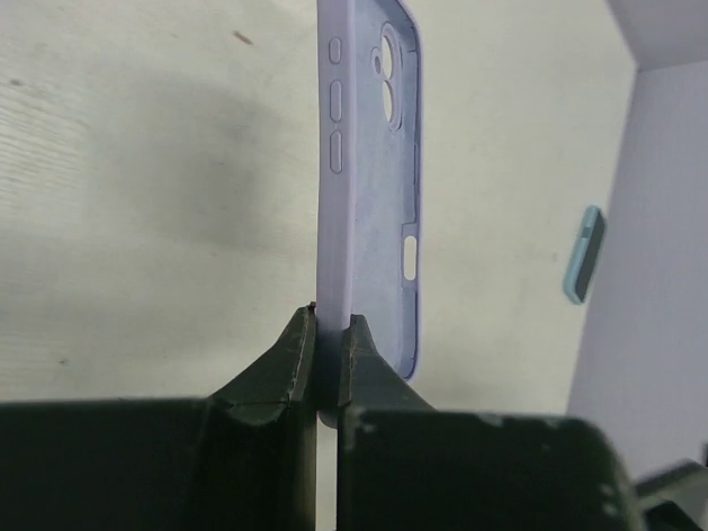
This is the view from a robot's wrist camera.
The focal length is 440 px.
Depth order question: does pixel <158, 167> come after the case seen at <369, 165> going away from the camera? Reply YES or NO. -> YES
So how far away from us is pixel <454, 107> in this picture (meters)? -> 0.421 meters from the camera.
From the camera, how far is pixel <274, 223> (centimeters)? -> Approximately 29.9 centimeters.
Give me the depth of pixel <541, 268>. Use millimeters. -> Depth: 606 millimeters.
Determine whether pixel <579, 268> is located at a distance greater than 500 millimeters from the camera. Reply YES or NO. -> YES
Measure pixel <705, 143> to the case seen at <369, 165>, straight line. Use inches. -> approx 32.4 inches
